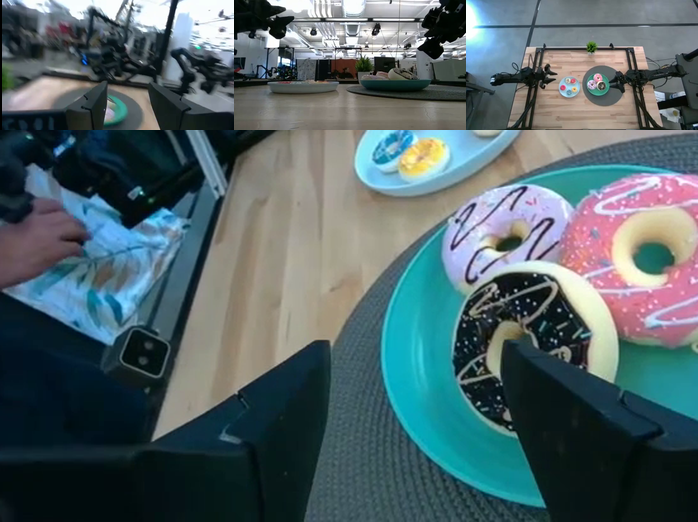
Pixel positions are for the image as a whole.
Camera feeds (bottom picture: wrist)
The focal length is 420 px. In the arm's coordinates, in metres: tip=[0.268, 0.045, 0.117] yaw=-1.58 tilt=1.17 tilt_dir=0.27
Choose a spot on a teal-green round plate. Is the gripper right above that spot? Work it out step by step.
Teal-green round plate: pixel (425, 421)
Going straight down, the gripper lands at: (560, 488)
Gap right in the picture ≈ -0.056 m
Gap up in the picture ≈ 0.037 m
Picture right, in the arm's axes = (cos(yaw), sin(yaw)) = (cos(-1.58), sin(-1.58)) = (-0.009, -1.000)
Picture up, in the arm's axes = (-sin(yaw), cos(yaw)) = (1.000, -0.009)
Move = gap right × picture right + gap up × picture up = -0.056 × (-0.009, -1.000) + 0.037 × (1.000, -0.009) = (0.038, 0.056) m
Goal = tip + move = (0.268, 0.045) + (0.038, 0.056) = (0.306, 0.101) m
Distance to move = √(0.038² + 0.056²) = 0.068 m
Lined up (within 0.02 m)? 0.068 ≥ 0.02, so no
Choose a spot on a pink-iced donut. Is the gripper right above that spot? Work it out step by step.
Pink-iced donut: pixel (661, 257)
Going straight down, the gripper lands at: (560, 488)
Gap right in the picture ≈ 0.079 m
Gap up in the picture ≈ 0.087 m
Picture right, in the arm's axes = (cos(yaw), sin(yaw)) = (cos(-1.58), sin(-1.58)) = (-0.009, -1.000)
Picture up, in the arm's axes = (-sin(yaw), cos(yaw)) = (1.000, -0.009)
Move = gap right × picture right + gap up × picture up = 0.079 × (-0.009, -1.000) + 0.087 × (1.000, -0.009) = (0.086, -0.080) m
Goal = tip + move = (0.268, 0.045) + (0.086, -0.080) = (0.354, -0.035) m
Distance to move = √(0.086² + (-0.080)²) = 0.117 m
Lined up (within 0.02 m)? 0.117 ≥ 0.02, so no
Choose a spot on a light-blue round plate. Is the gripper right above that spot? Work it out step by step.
Light-blue round plate: pixel (463, 144)
Going straight down, the gripper lands at: (560, 488)
Gap right in the picture ≈ -0.004 m
Gap up in the picture ≈ 0.291 m
Picture right, in the arm's axes = (cos(yaw), sin(yaw)) = (cos(-1.58), sin(-1.58)) = (-0.009, -1.000)
Picture up, in the arm's axes = (-sin(yaw), cos(yaw)) = (1.000, -0.009)
Move = gap right × picture right + gap up × picture up = -0.004 × (-0.009, -1.000) + 0.291 × (1.000, -0.009) = (0.291, 0.001) m
Goal = tip + move = (0.268, 0.045) + (0.291, 0.001) = (0.559, 0.046) m
Distance to move = √(0.291² + 0.001²) = 0.291 m
Lined up (within 0.02 m)? 0.291 ≥ 0.02, so no
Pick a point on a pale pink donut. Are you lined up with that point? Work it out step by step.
Pale pink donut: pixel (507, 226)
Going straight down, the gripper lands at: (560, 488)
Gap right in the picture ≈ 0.015 m (measured parallel to the ground, though from here the point appears left of the landing spot)
Gap up in the picture ≈ 0.141 m
Picture right, in the arm's axes = (cos(yaw), sin(yaw)) = (cos(-1.58), sin(-1.58)) = (-0.009, -1.000)
Picture up, in the arm's axes = (-sin(yaw), cos(yaw)) = (1.000, -0.009)
Move = gap right × picture right + gap up × picture up = 0.015 × (-0.009, -1.000) + 0.141 × (1.000, -0.009) = (0.141, -0.016) m
Goal = tip + move = (0.268, 0.045) + (0.141, -0.016) = (0.409, 0.029) m
Distance to move = √(0.141² + (-0.016)²) = 0.142 m
Lined up (within 0.02 m)? 0.142 ≥ 0.02, so no
